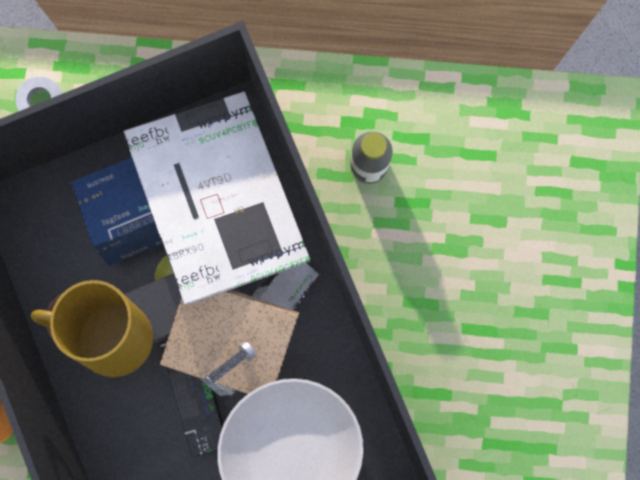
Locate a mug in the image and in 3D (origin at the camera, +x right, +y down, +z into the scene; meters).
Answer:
[99,328], at (-0.256, 0.103, 1.304)

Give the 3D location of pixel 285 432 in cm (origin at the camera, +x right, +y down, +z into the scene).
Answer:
(-4.0, 22.3, 130.0)

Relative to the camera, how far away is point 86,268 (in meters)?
1.44

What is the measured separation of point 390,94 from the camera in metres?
1.47

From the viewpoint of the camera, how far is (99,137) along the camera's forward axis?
1.45 metres

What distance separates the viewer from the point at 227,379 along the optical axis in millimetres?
1297

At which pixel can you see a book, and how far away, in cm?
(215, 198), 130.5 cm

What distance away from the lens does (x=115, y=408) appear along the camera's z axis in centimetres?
142.2

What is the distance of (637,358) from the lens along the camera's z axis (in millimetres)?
2179

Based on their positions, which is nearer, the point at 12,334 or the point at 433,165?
the point at 12,334

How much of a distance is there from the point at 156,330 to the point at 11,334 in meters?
0.18

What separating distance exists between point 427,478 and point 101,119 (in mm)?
580

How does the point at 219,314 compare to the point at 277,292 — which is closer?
the point at 219,314

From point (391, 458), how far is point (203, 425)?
0.789ft

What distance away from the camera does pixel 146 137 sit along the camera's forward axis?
4.338ft

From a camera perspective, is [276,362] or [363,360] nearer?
[276,362]

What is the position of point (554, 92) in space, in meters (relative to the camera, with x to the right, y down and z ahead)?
(0.308, -0.194, 1.473)

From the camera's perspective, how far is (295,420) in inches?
51.31

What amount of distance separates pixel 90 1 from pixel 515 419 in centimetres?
109.1
